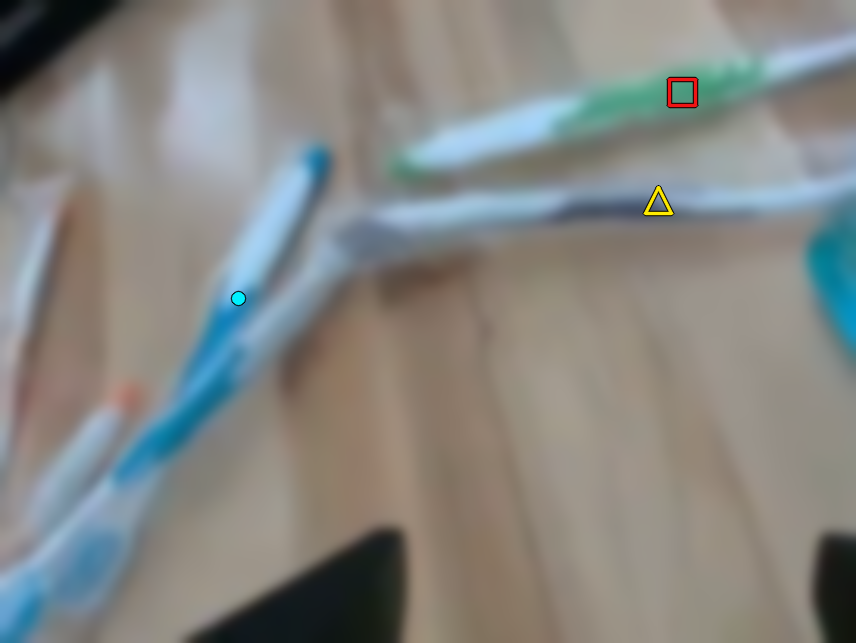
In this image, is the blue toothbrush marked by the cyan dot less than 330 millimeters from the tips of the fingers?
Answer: Yes.
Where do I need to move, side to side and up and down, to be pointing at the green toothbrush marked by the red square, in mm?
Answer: Right: 31 millimeters; up: 68 millimeters.
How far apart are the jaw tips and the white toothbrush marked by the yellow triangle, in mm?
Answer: 128 millimeters.
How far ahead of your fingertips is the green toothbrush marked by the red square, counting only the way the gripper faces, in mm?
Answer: 146 millimeters.
